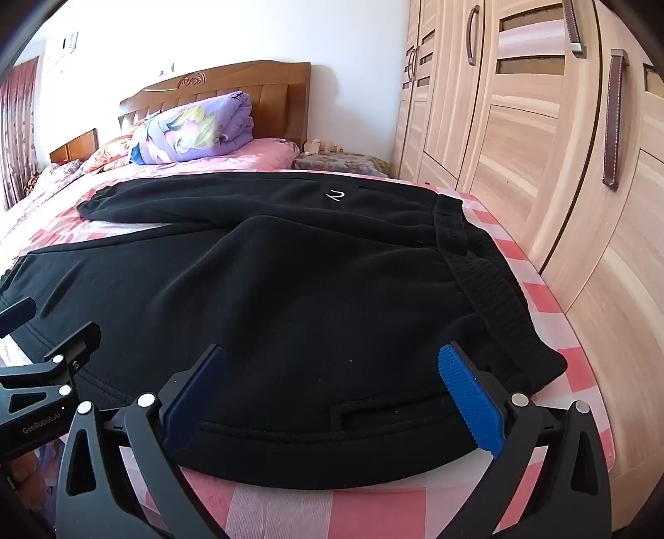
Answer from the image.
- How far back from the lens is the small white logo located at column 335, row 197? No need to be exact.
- 15 inches or so.
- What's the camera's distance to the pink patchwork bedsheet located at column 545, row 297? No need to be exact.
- Estimated at 10 inches.
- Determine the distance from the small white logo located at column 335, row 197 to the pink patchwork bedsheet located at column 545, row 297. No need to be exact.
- Approximately 13 inches.
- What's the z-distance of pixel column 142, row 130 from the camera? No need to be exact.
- The camera is 39 inches from pixel column 142, row 130.
